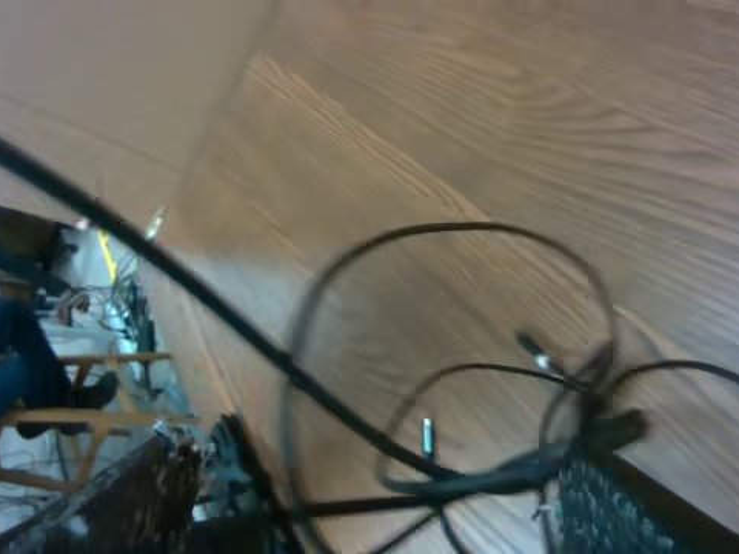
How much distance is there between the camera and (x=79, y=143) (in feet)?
2.419

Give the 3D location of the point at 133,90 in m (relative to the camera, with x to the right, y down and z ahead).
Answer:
(-0.344, -0.273, 0.735)

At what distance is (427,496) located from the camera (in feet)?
1.374

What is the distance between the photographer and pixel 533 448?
0.369m

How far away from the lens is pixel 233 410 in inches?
24.21

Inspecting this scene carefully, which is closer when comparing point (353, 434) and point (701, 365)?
point (701, 365)

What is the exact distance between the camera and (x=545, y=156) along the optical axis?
0.413 m

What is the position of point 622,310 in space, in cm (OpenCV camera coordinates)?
(18.0, 2.4, 34.8)

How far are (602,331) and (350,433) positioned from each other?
10.09 inches

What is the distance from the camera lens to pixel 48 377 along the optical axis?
5.704 feet

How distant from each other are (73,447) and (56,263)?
196.7 cm

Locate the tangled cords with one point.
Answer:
(576, 403)

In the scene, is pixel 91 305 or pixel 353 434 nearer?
pixel 353 434

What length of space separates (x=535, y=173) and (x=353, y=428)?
29.0 centimetres

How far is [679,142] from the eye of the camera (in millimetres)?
346

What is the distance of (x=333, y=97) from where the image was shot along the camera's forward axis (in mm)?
620

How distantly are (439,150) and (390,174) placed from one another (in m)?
0.062

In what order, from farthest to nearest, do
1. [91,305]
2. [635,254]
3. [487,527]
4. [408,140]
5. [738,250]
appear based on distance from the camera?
[91,305] → [408,140] → [487,527] → [635,254] → [738,250]
